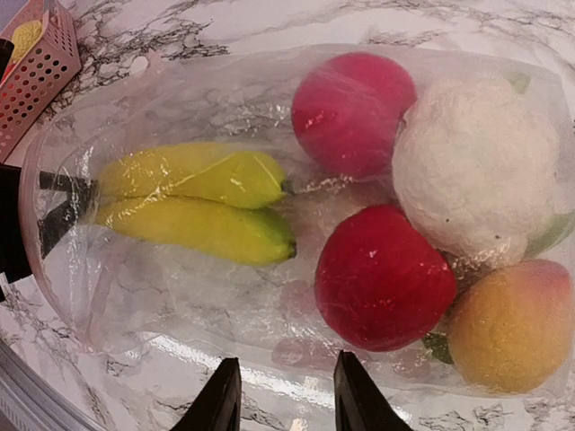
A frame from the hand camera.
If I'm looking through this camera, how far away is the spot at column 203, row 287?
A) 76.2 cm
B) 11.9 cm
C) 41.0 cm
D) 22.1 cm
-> D)
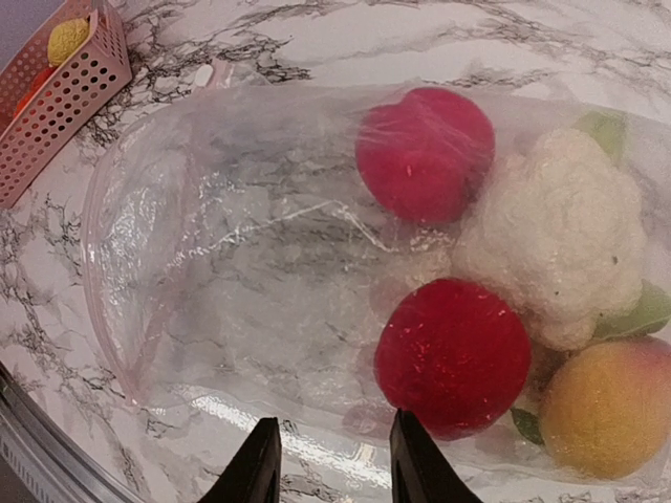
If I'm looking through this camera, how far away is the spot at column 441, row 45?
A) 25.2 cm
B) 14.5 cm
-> A)
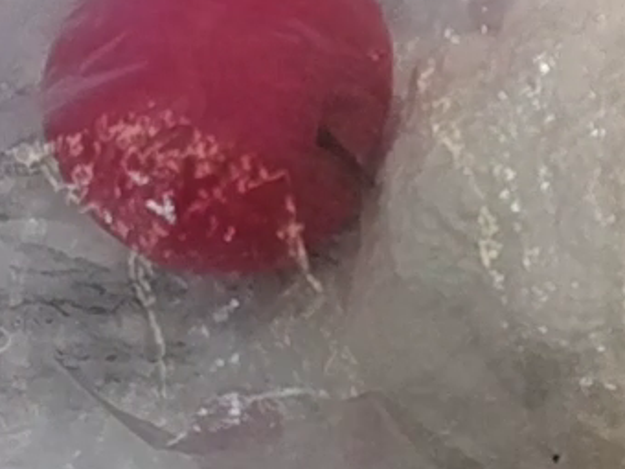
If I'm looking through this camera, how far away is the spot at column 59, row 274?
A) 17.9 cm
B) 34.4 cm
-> A)
